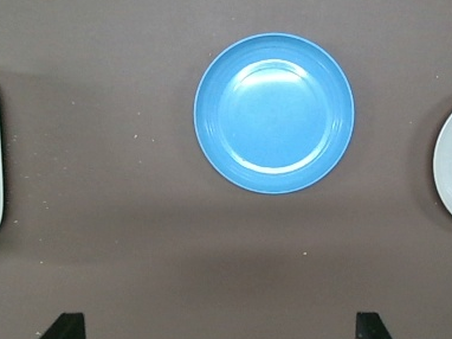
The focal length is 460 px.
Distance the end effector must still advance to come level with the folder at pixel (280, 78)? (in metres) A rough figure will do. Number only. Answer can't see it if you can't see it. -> can't see it
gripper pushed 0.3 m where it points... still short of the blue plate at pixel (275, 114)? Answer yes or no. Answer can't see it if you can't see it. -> yes
